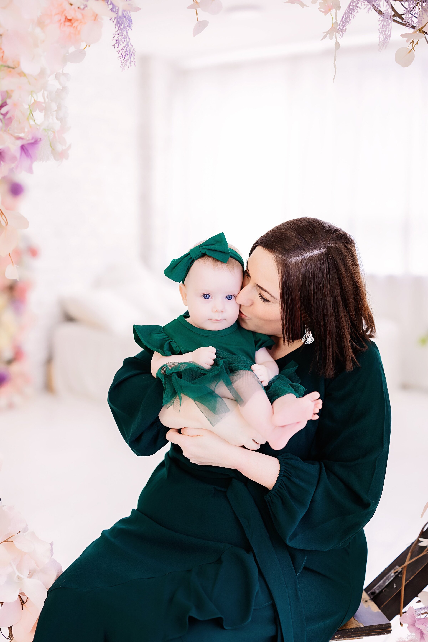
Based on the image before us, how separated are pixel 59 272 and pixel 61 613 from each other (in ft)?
11.5

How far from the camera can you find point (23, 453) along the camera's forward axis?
310 cm

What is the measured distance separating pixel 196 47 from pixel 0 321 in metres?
2.85

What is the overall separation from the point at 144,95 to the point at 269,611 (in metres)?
4.86

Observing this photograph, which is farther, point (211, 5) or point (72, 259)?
point (72, 259)

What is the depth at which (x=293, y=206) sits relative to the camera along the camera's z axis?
4.65 metres

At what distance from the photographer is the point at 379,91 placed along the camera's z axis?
422 cm

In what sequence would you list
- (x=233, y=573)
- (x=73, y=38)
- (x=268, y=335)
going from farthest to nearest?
(x=268, y=335)
(x=233, y=573)
(x=73, y=38)

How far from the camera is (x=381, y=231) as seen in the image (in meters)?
4.36

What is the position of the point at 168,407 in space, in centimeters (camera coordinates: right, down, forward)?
(-10, 19, 119)

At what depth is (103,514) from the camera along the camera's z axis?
2479 mm

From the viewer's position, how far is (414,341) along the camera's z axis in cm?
439

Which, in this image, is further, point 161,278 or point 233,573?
point 161,278

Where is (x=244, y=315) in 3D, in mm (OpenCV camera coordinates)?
(73, -13, 1263)

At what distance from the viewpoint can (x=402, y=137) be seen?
4199 millimetres

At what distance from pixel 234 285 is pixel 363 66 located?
3.77m

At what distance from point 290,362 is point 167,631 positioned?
0.60 m

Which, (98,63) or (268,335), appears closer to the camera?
(268,335)

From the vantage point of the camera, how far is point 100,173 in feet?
15.2

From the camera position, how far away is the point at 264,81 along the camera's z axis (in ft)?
15.4

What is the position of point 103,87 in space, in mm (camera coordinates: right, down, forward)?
(-944, -1990, 4547)

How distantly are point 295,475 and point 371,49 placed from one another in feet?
13.6

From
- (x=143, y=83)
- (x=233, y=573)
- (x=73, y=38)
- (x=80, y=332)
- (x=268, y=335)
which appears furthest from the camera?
(x=143, y=83)
